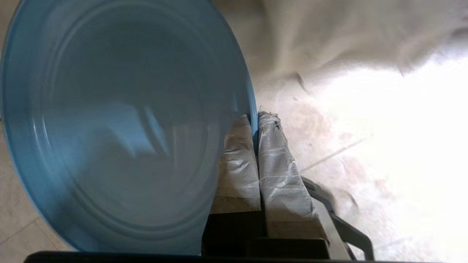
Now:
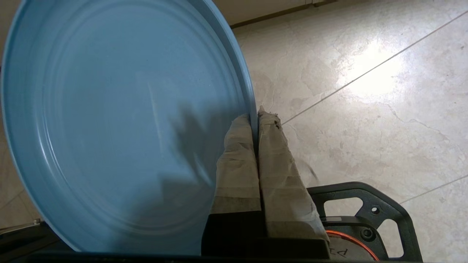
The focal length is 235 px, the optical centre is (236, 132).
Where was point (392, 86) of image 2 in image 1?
[443, 124]
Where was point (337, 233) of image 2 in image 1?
out of view
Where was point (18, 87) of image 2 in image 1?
out of view
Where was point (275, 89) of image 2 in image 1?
[325, 123]
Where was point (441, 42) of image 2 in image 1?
out of view
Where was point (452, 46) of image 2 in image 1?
out of view
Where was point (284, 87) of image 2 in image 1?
[334, 121]
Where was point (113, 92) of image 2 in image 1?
out of view
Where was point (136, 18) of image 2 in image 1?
out of view
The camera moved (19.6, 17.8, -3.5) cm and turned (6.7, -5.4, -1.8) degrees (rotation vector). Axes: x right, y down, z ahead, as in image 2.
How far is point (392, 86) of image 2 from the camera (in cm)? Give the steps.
Same point in image 1: (443, 124)
Lens distortion: small
Corrected for the turn = (443, 124) rotated by (-6.7, 5.4, 1.8) degrees = (487, 160)
Disparity in x = 487 − 392 = 95 px
Pixels from centre = 487 − 236 = 251 px
Depth = (focal length × move right − pixels from centre × move ahead) / disparity = (235 × 19.6 − 251 × (-3.5)) / 95 = (4606 − (-878.5)) / 95 = 5484.5 / 95 = 57.7 cm
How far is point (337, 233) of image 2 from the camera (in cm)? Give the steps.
Same point in image 1: out of view, so can't triangulate
Estimated depth ≈ 18.9 cm
